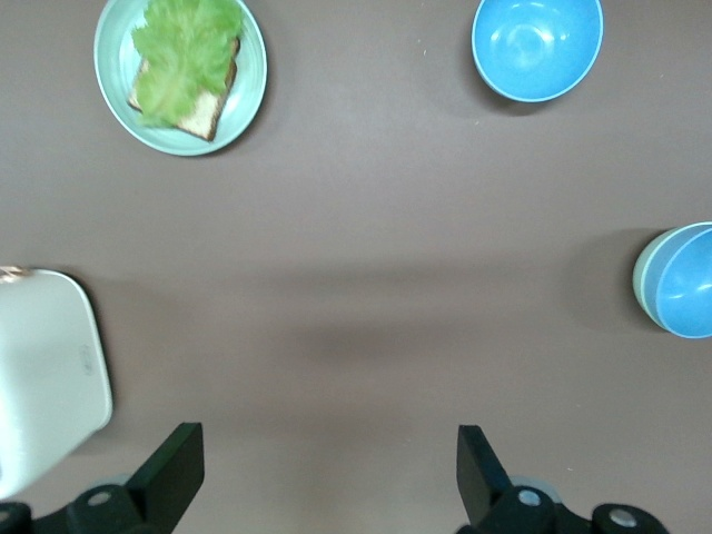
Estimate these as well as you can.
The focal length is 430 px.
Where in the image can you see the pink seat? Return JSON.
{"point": null}
